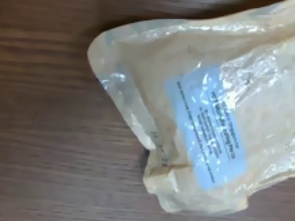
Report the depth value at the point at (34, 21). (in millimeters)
The point at (34, 21) sits about 276 mm away.
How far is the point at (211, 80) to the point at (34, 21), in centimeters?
My estimate is 11.5 cm.
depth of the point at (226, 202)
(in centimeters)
29.7 cm.
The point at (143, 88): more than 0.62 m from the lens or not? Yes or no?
No
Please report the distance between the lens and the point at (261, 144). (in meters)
That's 0.271 m.
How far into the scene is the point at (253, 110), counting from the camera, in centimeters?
I'd say 25.8 cm.
